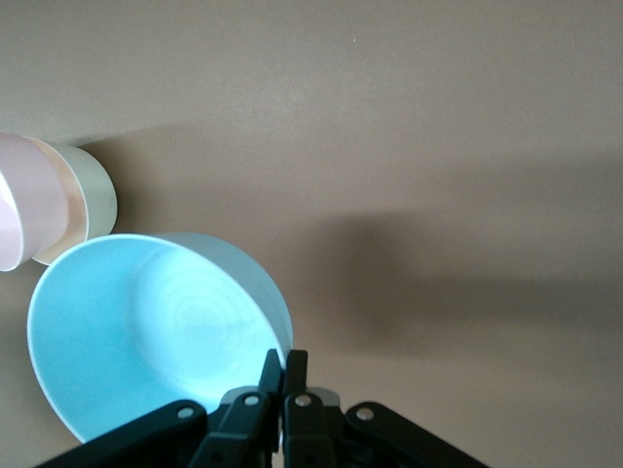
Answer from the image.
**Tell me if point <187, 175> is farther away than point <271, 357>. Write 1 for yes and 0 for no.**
1

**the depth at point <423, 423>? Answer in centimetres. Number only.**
32.4

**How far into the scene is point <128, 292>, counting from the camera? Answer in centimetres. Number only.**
18.8

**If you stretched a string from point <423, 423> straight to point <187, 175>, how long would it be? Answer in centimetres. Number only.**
30.1

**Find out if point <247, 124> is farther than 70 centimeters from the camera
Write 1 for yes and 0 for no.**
0

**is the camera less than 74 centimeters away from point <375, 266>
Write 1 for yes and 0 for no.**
1

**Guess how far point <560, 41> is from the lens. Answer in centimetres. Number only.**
22.8

